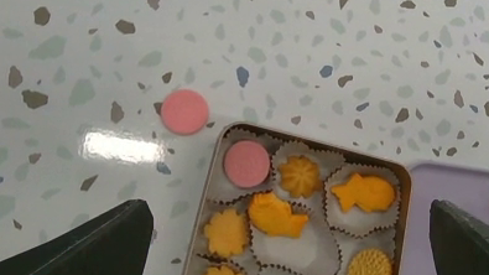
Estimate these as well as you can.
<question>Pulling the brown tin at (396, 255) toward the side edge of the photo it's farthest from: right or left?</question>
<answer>Left</answer>
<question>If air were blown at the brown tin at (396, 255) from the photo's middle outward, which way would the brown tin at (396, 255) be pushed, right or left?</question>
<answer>Right</answer>
